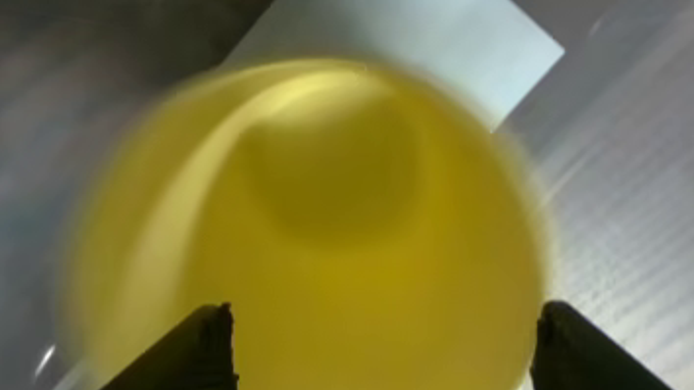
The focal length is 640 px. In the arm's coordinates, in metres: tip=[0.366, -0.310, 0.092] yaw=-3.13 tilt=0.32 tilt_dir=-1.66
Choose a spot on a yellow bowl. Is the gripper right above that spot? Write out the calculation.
Yellow bowl: at (314, 198)
Where the gripper would land: (356, 198)
Gap right in the picture ~ -0.011 m
Gap up in the picture ~ 0.000 m
Picture right, in the arm's axes = (cos(yaw), sin(yaw)) = (cos(-3.13), sin(-3.13)) = (-1.000, -0.012)
Picture up, in the arm's axes = (-sin(yaw), cos(yaw)) = (0.012, -1.000)
Move = gap right * picture right + gap up * picture up = -0.011 * (-1.000, -0.012) + 0.000 * (0.012, -1.000) = (0.011, 0.000) m
Target = tip + move = (0.366, -0.310) + (0.011, 0.000) = (0.377, -0.310) m
Distance to move = sqrt(0.011**2 + 0.000**2) = 0.011 m
Lined up (within 0.02 m)? 0.011 < 0.02, so yes
